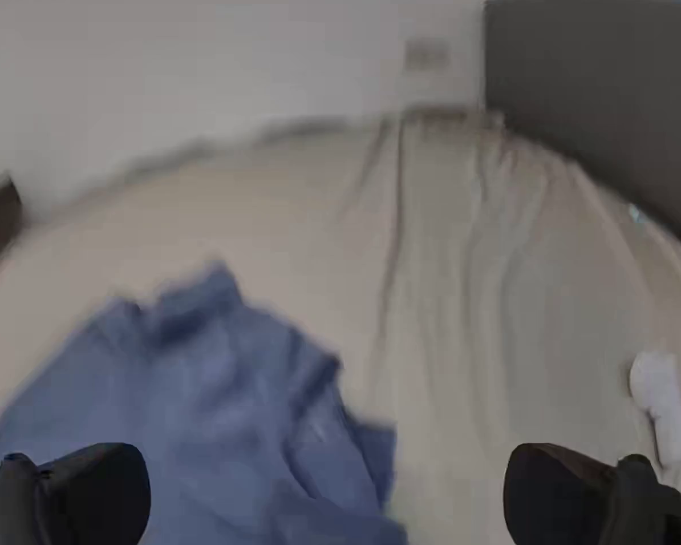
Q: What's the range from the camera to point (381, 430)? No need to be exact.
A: 30 cm
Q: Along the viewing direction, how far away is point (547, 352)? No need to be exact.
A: 34 cm
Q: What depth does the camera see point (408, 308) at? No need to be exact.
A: 43 cm
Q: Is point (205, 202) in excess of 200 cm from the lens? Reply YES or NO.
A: NO
